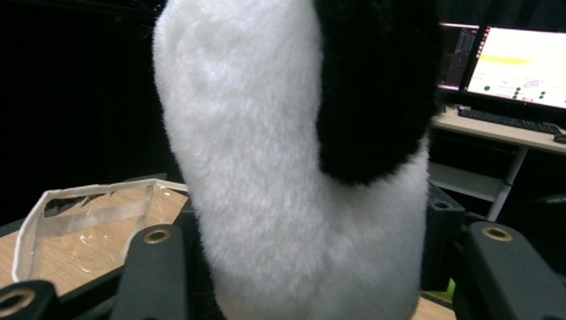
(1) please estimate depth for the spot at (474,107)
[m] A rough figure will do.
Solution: 1.7
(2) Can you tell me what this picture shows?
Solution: A fuzzy black-and-white plush object fills the middle of the view between dark gripper parts, with a clear pouch on a wooden surface to the left and a desk with lit monitors in the background.
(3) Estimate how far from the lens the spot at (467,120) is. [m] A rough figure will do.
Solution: 1.4
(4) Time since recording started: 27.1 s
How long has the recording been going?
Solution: 27.1 seconds
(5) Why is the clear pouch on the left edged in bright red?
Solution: The clear pouch's edging is actually white, not bright red.
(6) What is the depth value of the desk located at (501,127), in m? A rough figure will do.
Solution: 1.4
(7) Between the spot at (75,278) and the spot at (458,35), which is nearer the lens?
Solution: spot at (75,278)
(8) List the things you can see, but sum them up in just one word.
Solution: Plush, pouch, monitors, keyboard, desk, gripper; in a word: workspace.
